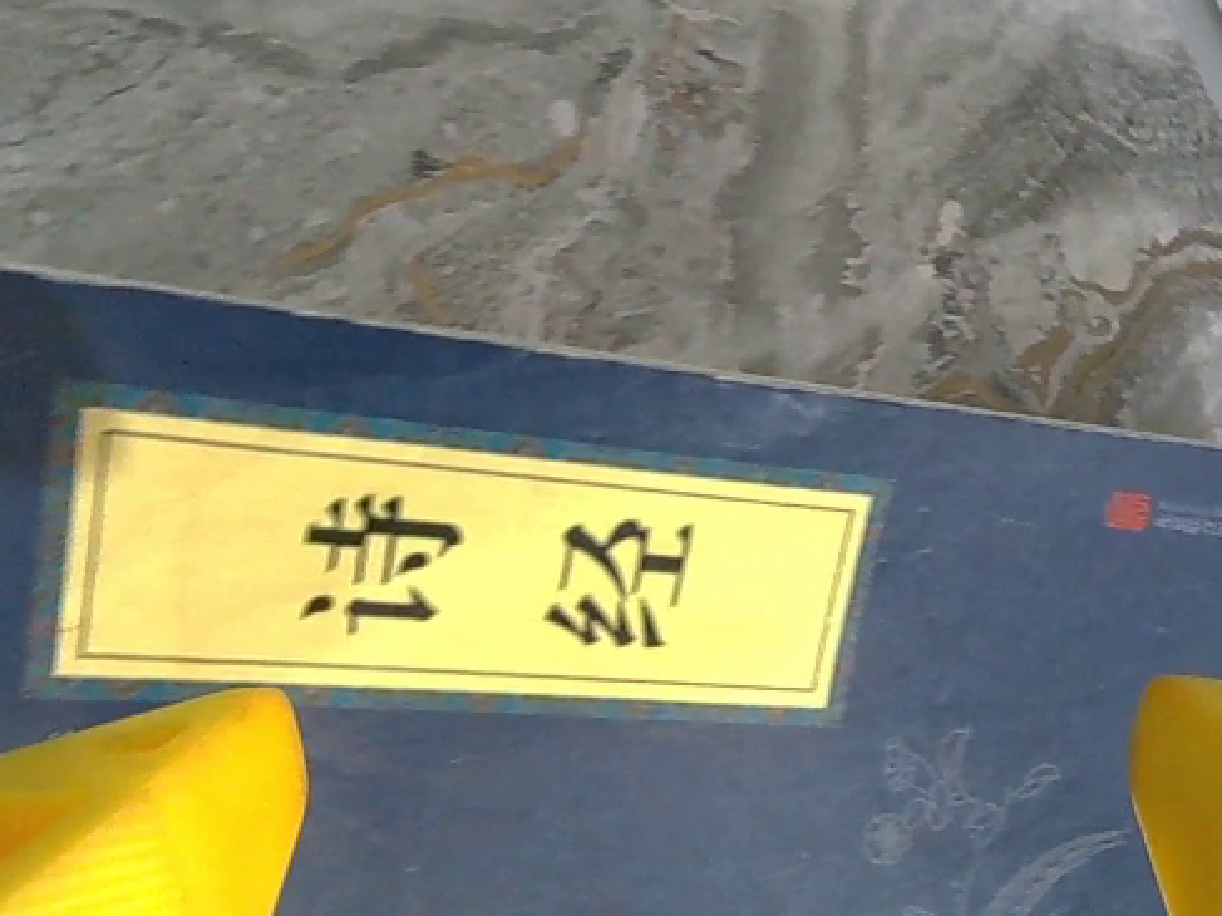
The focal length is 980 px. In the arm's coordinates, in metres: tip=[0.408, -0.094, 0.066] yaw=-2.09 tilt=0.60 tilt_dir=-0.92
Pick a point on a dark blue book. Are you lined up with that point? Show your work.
Dark blue book: at (673, 663)
Going straight down, the gripper lands at: (652, 670)
Offset right in the picture ≈ 0.002 m
Offset up in the picture ≈ 0.000 m
Picture right, in the arm's axes = (cos(yaw), sin(yaw)) = (cos(-2.09), sin(-2.09)) = (-0.496, -0.868)
Picture up, in the arm's axes = (-sin(yaw), cos(yaw)) = (0.868, -0.496)
Move = offset right × picture right + offset up × picture up = 0.002 × (-0.496, -0.868) + 0.000 × (0.868, -0.496) = (-0.001, -0.002) m
Target = tip + move = (0.408, -0.094) + (-0.001, -0.002) = (0.407, -0.096) m
Length of the move = √((-0.001)² + (-0.002)²) = 0.002 m
Lined up (within 0.02 m)? 0.002 < 0.02, so yes
